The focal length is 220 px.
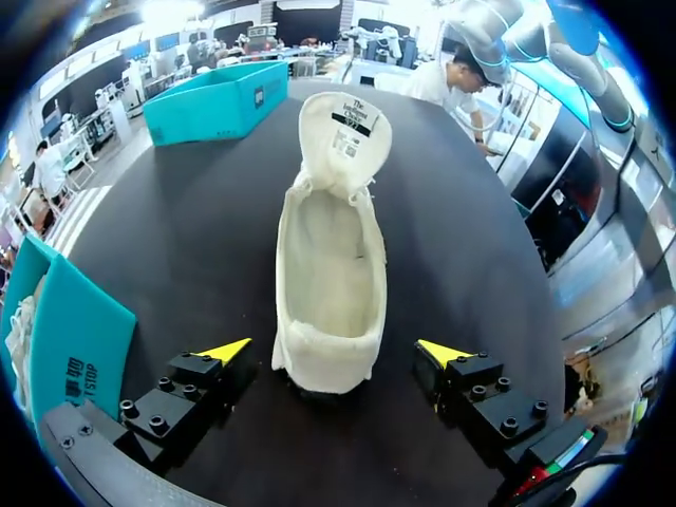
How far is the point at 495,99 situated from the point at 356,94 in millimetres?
2060

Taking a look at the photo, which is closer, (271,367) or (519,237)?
(271,367)

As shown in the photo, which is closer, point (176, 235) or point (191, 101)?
point (176, 235)

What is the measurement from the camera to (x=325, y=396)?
179mm

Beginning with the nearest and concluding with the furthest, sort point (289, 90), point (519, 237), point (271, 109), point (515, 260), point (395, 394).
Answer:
point (395, 394) < point (515, 260) < point (519, 237) < point (271, 109) < point (289, 90)

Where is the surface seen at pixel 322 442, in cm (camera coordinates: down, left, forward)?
(16.7, 1.2, 15.3)

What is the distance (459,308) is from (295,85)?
0.967m

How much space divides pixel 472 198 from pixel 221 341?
1.552 ft

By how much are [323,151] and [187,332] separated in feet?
0.741

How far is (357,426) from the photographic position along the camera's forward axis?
0.165 m

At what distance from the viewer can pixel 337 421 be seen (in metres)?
0.166

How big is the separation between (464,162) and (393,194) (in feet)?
0.959

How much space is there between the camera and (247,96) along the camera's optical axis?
1.192ft

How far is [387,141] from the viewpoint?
0.147 meters

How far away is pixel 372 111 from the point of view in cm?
13.9

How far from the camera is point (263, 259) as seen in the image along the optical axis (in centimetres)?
25.2

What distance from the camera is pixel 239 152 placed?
1.235 ft

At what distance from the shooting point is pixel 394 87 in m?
1.158

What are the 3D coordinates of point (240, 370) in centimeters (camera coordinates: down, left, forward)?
(5.0, 4.3, 8.5)

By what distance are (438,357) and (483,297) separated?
23.6 cm

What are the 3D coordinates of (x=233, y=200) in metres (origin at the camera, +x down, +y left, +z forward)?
(-0.088, 0.152, 0.302)

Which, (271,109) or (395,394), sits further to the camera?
(271,109)

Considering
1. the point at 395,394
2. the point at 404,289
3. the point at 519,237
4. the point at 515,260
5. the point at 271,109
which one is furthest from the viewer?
the point at 271,109
